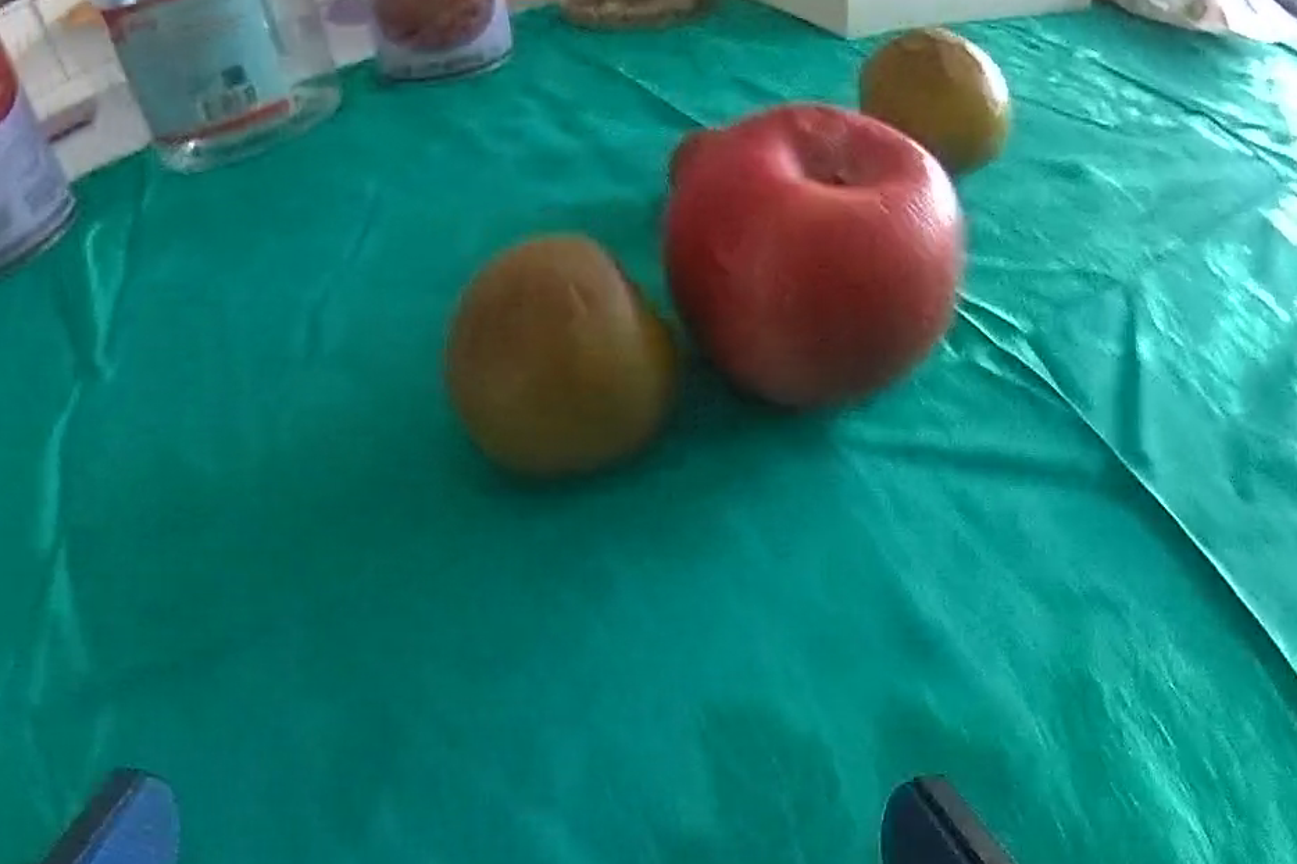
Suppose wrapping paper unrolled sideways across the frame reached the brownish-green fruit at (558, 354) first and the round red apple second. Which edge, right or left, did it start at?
left
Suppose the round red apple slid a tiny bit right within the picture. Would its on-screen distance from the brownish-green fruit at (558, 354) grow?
yes
